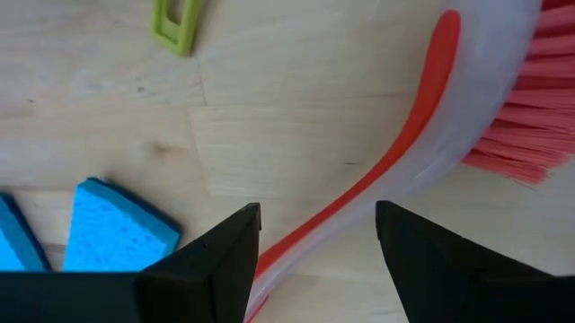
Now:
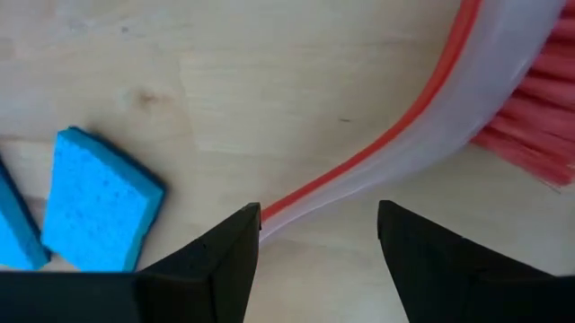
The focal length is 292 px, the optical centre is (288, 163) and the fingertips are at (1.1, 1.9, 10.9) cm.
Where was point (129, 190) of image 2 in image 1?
[147, 236]
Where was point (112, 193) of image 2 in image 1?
[130, 238]
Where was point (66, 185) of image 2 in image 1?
[86, 232]
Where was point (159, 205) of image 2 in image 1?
[175, 247]
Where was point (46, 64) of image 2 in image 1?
[65, 121]
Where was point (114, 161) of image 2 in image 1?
[132, 209]
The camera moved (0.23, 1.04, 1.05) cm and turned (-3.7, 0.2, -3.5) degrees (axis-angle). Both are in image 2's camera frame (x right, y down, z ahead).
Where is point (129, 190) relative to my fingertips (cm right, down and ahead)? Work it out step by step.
In image 1: (147, 236)
Lens distortion: small
Without the rotation = (147, 236) rotated by (3.7, -0.2, 3.5) degrees = (144, 208)
Parallax in y = 208 - 190 = 18 px
Pixels from centre = 208 - 163 = 45 px
Depth = (focal length * move down - pixels from centre * move ahead) / parallax = (292 * 1.04 - 45 * 1.05) / 18 = (303.68 - 47.25) / 18 = 256.43 / 18 = 14.2 cm
Right of the camera = (x - centre x) * depth / focal length = (129 - 288) * 14.2 / 292 = -7.7 cm
Down from the camera = (y - centre y) * depth / focal length = (190 - 163) * 14.2 / 292 = 1.3 cm
From the fingertips = (right, down, depth) - fingertips = (-7.7, 1.3, 14.2) - (1.1, 1.9, 10.9) = (-8.8, -0.6, 3.3) cm
Is that point where the fingertips would close? no
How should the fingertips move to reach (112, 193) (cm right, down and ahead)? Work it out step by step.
In image 1: (130, 238)
Lens distortion: small
Without the rotation = (130, 238) rotated by (3.7, -0.2, 3.5) degrees = (127, 209)
Parallax in y = 209 - 193 = 16 px
Pixels from centre = 209 - 163 = 46 px
Depth = (focal length * move down - pixels from centre * move ahead) / parallax = (292 * 1.04 - 46 * 1.05) / 16 = (303.68 - 48.3) / 16 = 255.38 / 16 = 16.0 cm
Right of the camera: about -9.8 cm
Down from the camera: about 1.7 cm
From the fingertips = (right, down, depth) - fingertips = (-9.8, 1.7, 16.0) - (1.1, 1.9, 10.9) = (-10.9, -0.2, 5.1) cm
Is that point where the fingertips would close? no
